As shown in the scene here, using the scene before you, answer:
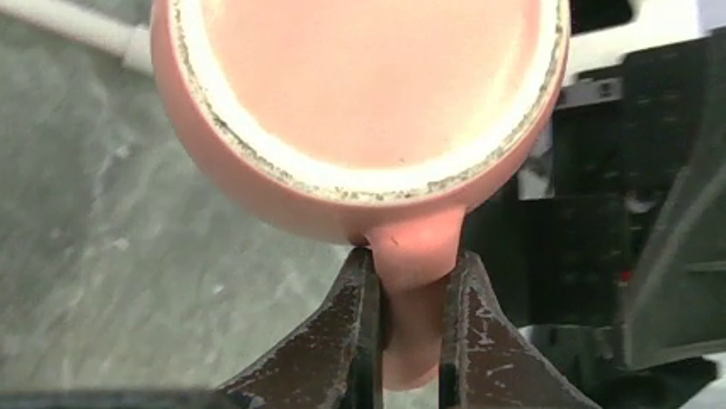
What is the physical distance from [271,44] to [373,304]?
41 millimetres

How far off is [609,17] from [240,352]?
31.9cm

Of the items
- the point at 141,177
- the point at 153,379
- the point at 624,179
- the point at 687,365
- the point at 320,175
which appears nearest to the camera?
the point at 320,175

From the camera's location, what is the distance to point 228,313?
497 millimetres

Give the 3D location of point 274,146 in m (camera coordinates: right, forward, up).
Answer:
(-0.012, 0.103, 0.008)

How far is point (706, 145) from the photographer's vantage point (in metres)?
0.21

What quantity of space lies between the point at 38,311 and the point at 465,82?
414 millimetres

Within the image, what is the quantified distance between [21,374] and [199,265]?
12.2cm

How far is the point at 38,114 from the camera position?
531 mm

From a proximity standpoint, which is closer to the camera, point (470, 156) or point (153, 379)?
point (470, 156)

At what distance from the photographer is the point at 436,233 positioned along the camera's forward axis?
114 mm

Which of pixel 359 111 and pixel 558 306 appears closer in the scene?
pixel 359 111

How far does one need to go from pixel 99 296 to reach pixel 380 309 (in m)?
0.40

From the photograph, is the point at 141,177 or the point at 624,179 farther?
the point at 141,177

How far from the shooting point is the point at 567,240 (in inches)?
10.60

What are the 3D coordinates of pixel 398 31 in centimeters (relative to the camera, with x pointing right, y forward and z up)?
(0.5, 10.5, 2.5)

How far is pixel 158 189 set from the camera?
0.53 metres

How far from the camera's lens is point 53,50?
56.6 centimetres

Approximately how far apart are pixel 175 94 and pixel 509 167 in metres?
0.05

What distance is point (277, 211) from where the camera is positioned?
0.360 feet

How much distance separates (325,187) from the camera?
103mm

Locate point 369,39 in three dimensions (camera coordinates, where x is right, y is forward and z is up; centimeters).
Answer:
(0.1, 10.5, 2.4)

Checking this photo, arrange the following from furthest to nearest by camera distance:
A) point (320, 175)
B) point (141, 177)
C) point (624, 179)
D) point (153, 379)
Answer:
point (141, 177), point (153, 379), point (624, 179), point (320, 175)
